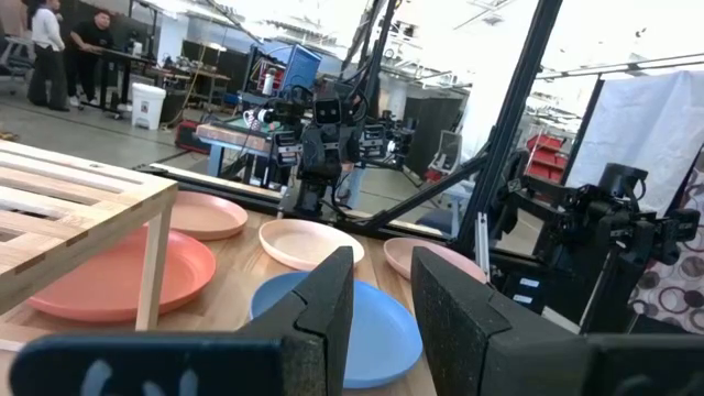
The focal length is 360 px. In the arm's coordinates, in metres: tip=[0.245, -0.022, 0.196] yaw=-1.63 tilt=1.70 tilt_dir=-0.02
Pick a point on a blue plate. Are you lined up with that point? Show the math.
Blue plate: at (385, 350)
Where the gripper would land if lowered vertically: below the picture
Offset right in the picture ≈ 0.075 m
Offset up in the picture ≈ 0.260 m
Picture right, in the arm's axes = (cos(yaw), sin(yaw)) = (cos(-1.63), sin(-1.63)) = (-0.059, -0.998)
Picture up, in the arm's axes = (-sin(yaw), cos(yaw)) = (0.998, -0.059)
Move = offset right × picture right + offset up × picture up = 0.075 × (-0.059, -0.998) + 0.260 × (0.998, -0.059) = (0.255, -0.090) m
New position = tip + move = (0.245, -0.022) + (0.255, -0.090) = (0.500, -0.112) m
Length of the move = √(0.255² + (-0.090)²) = 0.270 m
Lined up (within 0.02 m)? 0.270 ≥ 0.02, so no
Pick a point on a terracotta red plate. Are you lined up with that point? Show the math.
Terracotta red plate: at (94, 296)
Where the gripper would land if lowered vertically: below the picture
Offset right in the picture ≈ -0.249 m
Offset up in the picture ≈ 0.242 m
Picture right, in the arm's axes = (cos(yaw), sin(yaw)) = (cos(-1.63), sin(-1.63)) = (-0.059, -0.998)
Picture up, in the arm's axes = (-sin(yaw), cos(yaw)) = (0.998, -0.059)
Move = offset right × picture right + offset up × picture up = -0.249 × (-0.059, -0.998) + 0.242 × (0.998, -0.059) = (0.256, 0.234) m
New position = tip + move = (0.245, -0.022) + (0.256, 0.234) = (0.501, 0.212) m
Length of the move = √(0.256² + 0.234²) = 0.347 m
Lined up (within 0.02 m)? 0.347 ≥ 0.02, so no
